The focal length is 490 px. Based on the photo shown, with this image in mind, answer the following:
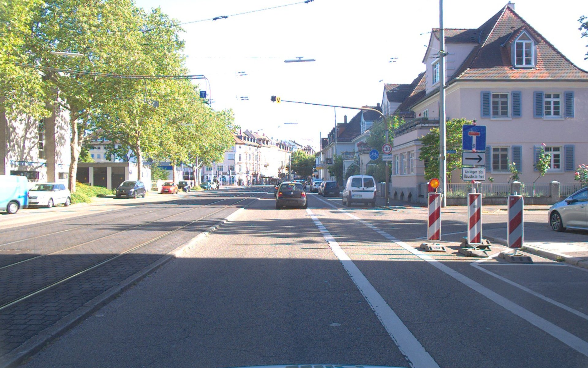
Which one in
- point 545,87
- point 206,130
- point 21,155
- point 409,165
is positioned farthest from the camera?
point 206,130

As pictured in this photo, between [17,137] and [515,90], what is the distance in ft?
116

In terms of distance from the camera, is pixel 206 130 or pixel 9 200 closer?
pixel 9 200

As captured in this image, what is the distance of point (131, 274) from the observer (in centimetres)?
760

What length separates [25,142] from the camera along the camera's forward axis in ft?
127

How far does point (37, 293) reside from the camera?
6.27m

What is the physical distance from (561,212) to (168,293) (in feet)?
43.4

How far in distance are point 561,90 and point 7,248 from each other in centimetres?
3002

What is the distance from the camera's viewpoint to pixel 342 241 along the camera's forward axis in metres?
12.6

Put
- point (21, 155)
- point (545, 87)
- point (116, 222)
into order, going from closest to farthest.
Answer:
point (116, 222) < point (545, 87) < point (21, 155)

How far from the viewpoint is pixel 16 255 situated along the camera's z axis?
31.0 feet

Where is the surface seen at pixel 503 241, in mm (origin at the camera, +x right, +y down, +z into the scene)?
(5366, 1502, 12996)

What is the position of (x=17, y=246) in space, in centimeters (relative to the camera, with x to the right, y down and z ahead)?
(-610, 134, 1073)

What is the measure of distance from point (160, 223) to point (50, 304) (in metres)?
11.0

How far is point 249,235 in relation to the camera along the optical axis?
542 inches

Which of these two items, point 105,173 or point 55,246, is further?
point 105,173

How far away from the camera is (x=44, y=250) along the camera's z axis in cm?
1009

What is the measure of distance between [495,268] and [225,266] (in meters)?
4.89

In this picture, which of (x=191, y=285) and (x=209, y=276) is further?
(x=209, y=276)

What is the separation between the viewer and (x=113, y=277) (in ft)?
24.1

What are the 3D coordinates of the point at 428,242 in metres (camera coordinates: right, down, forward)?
(3.05, 1.38, 11.62)

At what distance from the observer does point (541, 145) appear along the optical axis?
29730mm

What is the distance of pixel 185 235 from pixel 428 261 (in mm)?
6471
